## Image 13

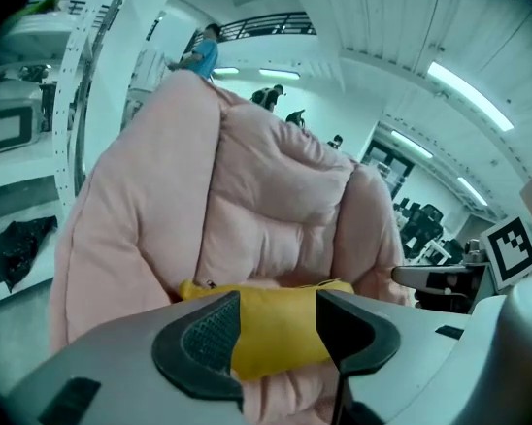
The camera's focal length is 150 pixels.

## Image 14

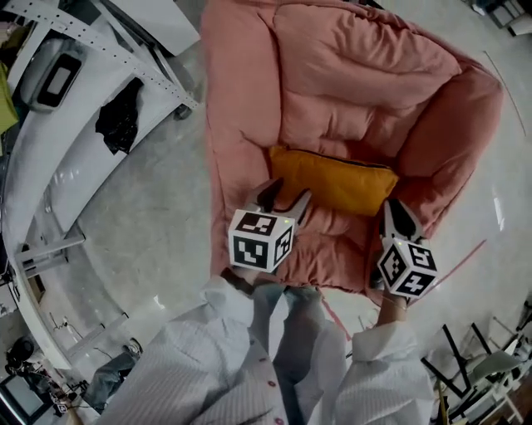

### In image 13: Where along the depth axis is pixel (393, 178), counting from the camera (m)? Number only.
3.684

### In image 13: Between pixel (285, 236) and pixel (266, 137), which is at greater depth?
pixel (285, 236)

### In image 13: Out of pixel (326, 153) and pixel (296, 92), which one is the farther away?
pixel (296, 92)

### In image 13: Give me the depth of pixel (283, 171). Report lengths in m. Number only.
0.289

